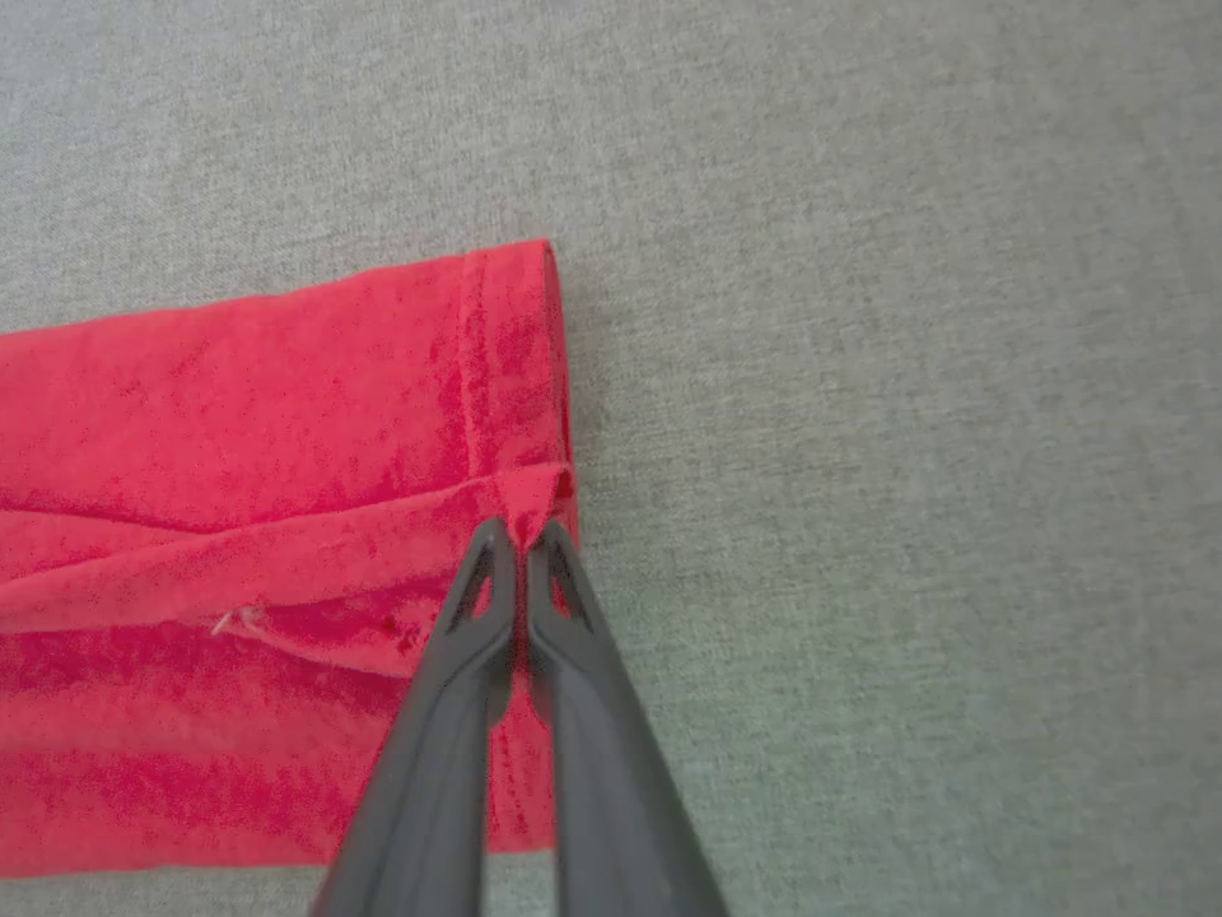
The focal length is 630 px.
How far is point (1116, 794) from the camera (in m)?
0.100
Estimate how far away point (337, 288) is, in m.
0.128
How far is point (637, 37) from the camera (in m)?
0.148
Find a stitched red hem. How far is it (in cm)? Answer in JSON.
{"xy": [514, 371], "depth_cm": 11.6}
